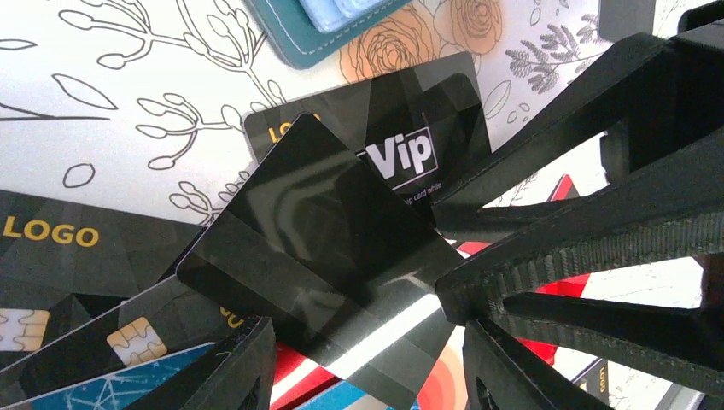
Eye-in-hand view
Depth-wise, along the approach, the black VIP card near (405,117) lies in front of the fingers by 48 millimeters.
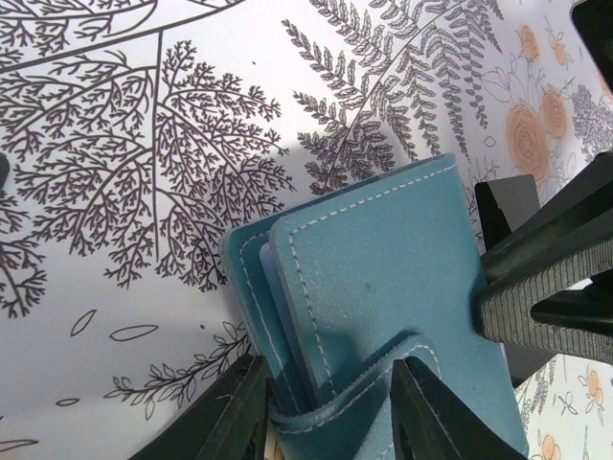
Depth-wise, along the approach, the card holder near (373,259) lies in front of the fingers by 17 millimeters.
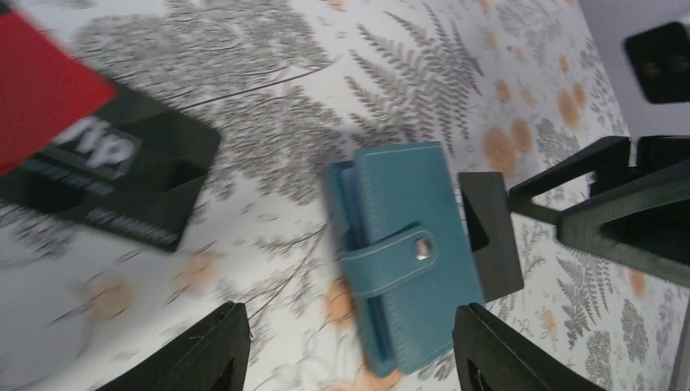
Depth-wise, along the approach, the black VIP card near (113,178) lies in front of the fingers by 40 millimeters.
